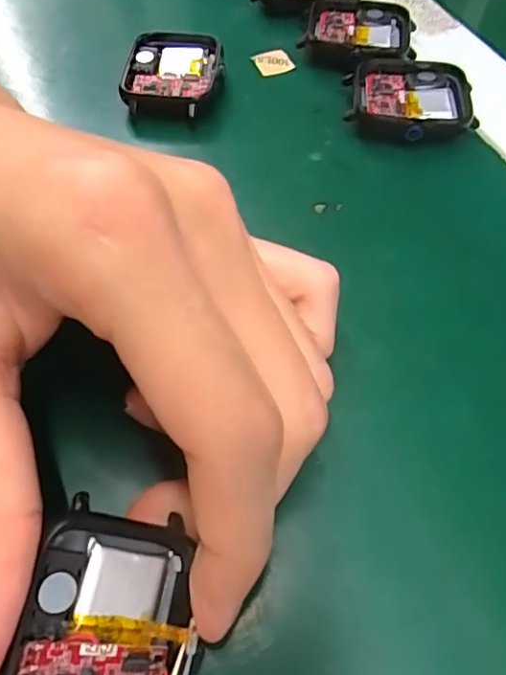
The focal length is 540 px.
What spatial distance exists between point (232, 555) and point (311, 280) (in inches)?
2.97

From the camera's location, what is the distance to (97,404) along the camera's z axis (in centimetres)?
13.9

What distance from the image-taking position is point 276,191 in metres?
0.20

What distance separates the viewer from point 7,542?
0.09 meters

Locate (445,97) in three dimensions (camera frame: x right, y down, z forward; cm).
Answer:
(7.5, -9.4, 21.3)

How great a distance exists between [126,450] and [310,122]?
5.74 inches

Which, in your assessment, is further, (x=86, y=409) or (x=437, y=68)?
(x=437, y=68)

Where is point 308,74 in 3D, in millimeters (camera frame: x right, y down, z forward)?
(23, -112, 231)

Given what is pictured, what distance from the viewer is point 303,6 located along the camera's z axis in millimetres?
244

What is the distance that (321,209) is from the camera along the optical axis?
0.627 ft

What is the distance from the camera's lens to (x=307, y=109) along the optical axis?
0.22m

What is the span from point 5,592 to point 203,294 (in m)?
0.06

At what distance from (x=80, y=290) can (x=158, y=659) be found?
78mm

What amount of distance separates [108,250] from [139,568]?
0.221ft

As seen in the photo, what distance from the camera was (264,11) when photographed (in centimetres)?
25.0

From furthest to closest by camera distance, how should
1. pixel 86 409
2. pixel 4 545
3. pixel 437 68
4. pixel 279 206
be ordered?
pixel 437 68 → pixel 279 206 → pixel 86 409 → pixel 4 545

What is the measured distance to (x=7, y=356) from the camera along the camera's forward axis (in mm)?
111

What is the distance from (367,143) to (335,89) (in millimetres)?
33

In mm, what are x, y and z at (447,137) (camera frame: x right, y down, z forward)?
(72, -75, 204)

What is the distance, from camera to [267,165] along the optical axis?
7.93 inches

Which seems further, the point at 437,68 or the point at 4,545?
the point at 437,68

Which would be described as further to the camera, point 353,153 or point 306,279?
point 353,153

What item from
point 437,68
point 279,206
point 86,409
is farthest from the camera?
point 437,68
